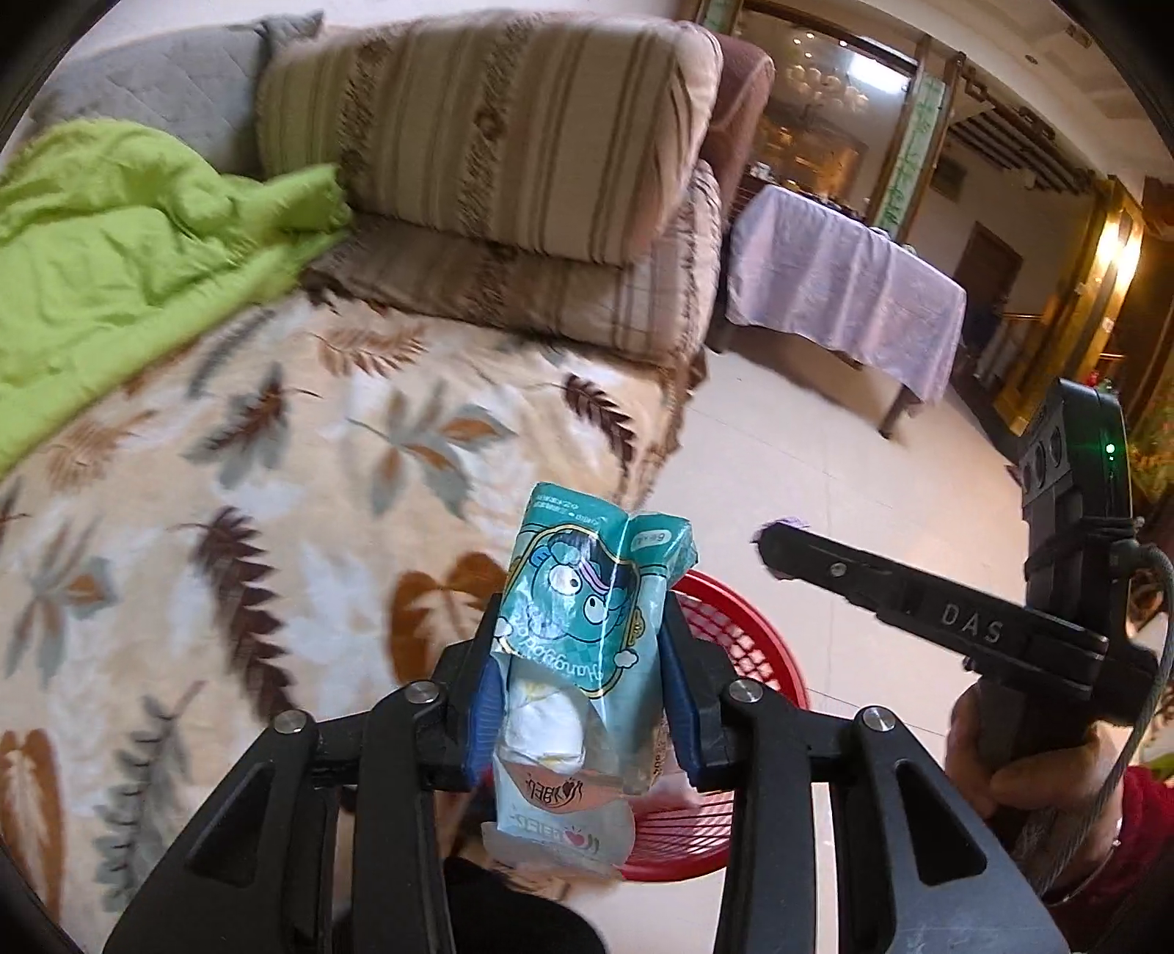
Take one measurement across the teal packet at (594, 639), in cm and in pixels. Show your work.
Real span ≈ 3.7 cm
Edges: (498, 620), (656, 652)
Span in pixels = √((656 − 498)² + (652 − 620)²) = 161 px
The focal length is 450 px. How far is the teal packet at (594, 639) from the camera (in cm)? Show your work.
Distance from the camera = focal length × real span ÷ span in pixels = 450 × 3.7 ÷ 161 = 10.3 cm
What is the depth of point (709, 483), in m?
1.149
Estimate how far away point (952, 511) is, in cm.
138.6
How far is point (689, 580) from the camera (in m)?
0.308
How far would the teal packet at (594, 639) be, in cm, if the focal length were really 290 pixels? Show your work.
Distance from the camera = focal length × real span ÷ span in pixels = 290 × 3.7 ÷ 161 = 6.7 cm
